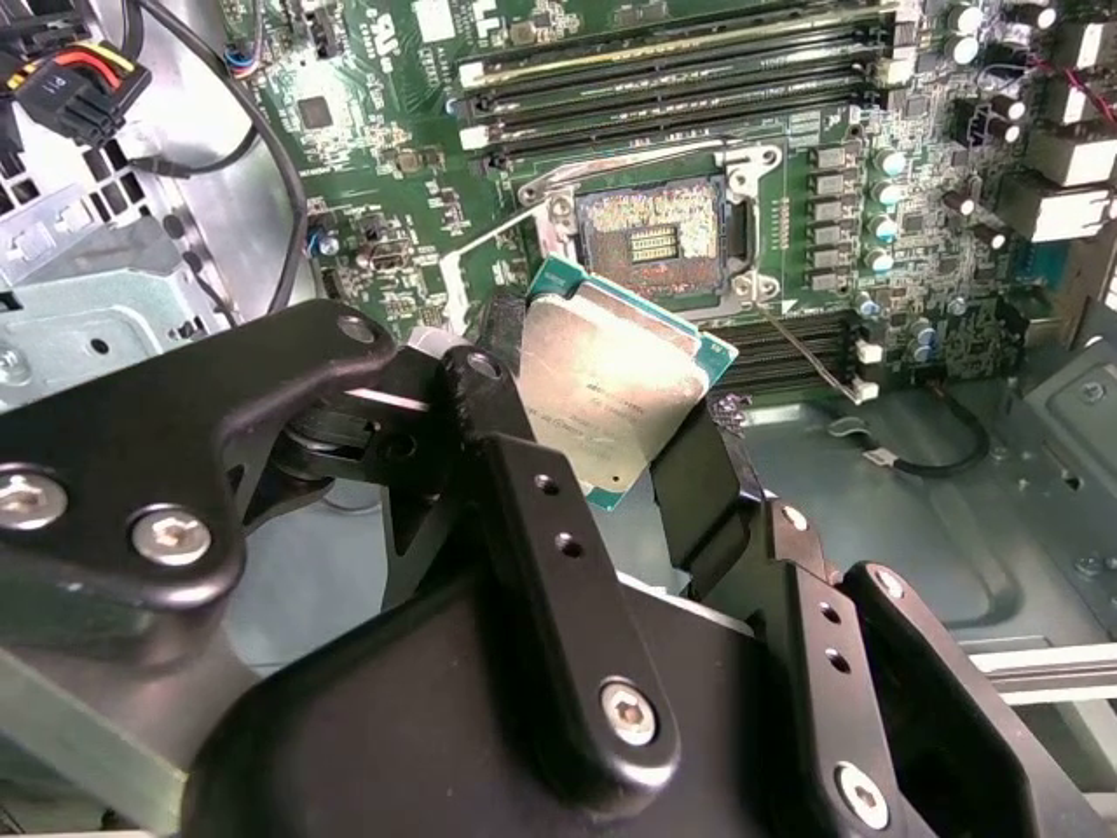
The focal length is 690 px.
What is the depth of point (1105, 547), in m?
0.229
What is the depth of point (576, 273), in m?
0.140
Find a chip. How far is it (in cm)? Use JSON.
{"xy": [611, 393], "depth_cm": 14.8}
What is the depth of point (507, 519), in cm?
8.1
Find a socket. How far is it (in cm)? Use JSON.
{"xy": [655, 236], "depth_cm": 28.3}
